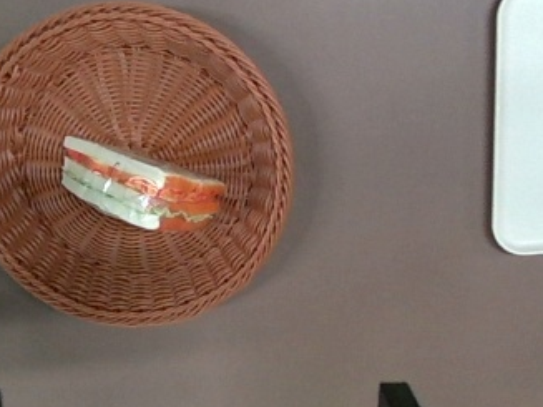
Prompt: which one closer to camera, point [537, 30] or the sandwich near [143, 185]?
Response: sandwich near [143, 185]

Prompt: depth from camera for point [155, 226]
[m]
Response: 0.519

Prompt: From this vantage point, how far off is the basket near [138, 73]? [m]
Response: 0.587

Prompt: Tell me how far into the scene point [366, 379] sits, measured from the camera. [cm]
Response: 69.6

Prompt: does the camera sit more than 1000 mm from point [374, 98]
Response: No

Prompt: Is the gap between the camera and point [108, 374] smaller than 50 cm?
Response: No

